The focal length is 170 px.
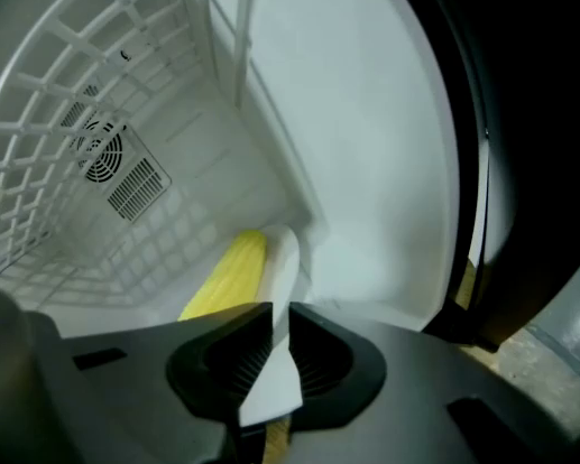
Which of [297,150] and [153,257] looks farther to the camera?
[153,257]

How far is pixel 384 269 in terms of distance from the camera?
0.11m

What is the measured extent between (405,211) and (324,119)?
2.05 inches

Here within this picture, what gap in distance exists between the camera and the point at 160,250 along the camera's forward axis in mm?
218

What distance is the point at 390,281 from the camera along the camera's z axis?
0.10m

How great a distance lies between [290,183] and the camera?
7.85 inches

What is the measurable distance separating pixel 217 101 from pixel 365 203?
0.20 m

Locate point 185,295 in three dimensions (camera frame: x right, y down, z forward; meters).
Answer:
(-0.174, 0.108, 0.249)

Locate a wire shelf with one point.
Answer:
(73, 87)

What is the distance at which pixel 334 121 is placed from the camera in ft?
0.20

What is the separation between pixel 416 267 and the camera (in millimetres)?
75

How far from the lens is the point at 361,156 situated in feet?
0.21

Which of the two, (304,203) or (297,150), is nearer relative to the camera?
(297,150)

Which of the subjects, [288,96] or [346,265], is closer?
[288,96]

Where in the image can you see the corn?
(220, 274)

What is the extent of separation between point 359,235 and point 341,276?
42 millimetres

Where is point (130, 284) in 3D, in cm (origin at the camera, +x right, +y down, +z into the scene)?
(-27.0, 9.3, 21.8)

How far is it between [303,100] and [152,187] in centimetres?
22.4

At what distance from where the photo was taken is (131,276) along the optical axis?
0.21 m
